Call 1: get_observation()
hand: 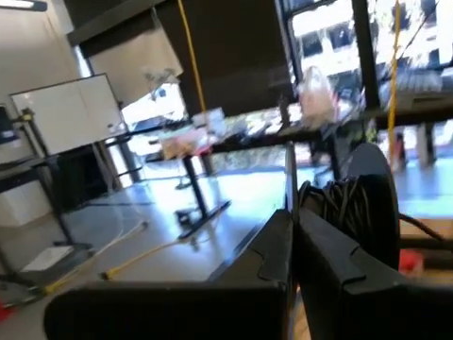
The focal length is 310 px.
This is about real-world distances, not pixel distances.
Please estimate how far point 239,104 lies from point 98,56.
about 7.2ft
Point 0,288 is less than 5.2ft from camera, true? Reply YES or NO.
NO
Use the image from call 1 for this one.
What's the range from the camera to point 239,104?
about 11.8ft
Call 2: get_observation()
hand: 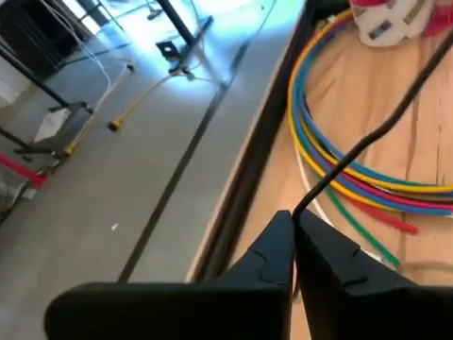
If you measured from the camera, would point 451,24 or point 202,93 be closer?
point 451,24
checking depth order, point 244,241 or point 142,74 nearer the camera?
point 244,241
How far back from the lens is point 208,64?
about 8.0ft
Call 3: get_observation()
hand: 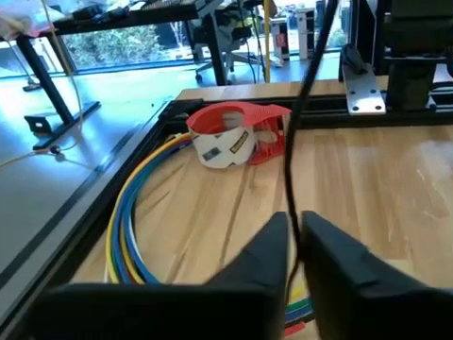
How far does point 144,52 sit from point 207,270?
about 11.6ft
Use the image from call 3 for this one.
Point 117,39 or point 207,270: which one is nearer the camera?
point 207,270
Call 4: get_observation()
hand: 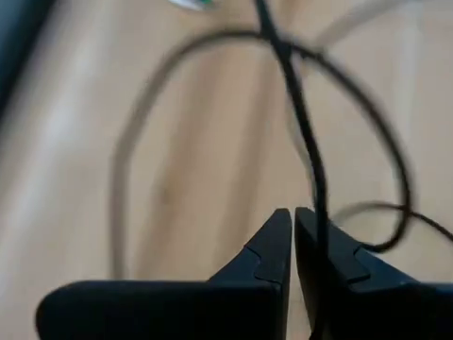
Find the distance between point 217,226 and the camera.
about 0.5ft
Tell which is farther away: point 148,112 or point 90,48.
point 90,48
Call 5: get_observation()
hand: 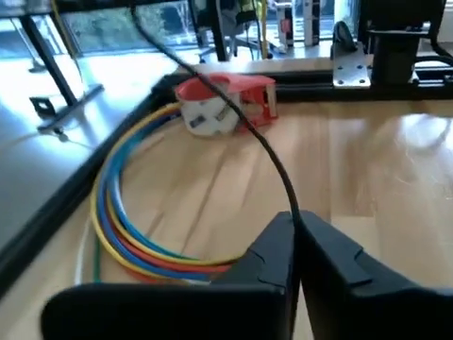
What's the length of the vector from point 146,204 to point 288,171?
about 0.5ft
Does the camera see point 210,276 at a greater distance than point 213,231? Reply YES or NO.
NO
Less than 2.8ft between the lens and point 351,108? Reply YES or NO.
YES
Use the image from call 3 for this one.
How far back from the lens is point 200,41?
about 9.7ft
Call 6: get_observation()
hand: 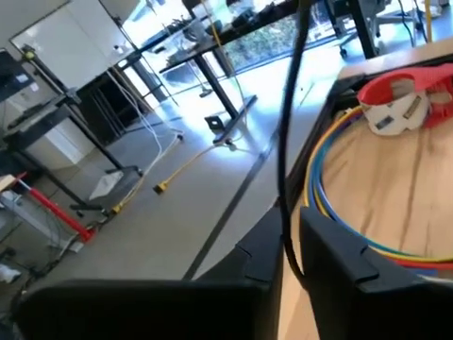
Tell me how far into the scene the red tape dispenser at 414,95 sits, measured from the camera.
about 1.2ft
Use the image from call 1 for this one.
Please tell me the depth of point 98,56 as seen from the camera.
about 14.3ft
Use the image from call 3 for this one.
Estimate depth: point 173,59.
about 11.2ft
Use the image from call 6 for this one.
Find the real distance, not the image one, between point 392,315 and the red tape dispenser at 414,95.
about 1.3ft
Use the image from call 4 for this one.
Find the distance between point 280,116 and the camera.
about 0.6ft
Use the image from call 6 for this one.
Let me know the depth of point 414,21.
about 7.8ft
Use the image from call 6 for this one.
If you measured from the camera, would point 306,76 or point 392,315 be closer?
point 392,315
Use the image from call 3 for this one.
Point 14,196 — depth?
about 6.5ft
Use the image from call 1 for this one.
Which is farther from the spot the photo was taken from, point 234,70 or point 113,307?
point 234,70
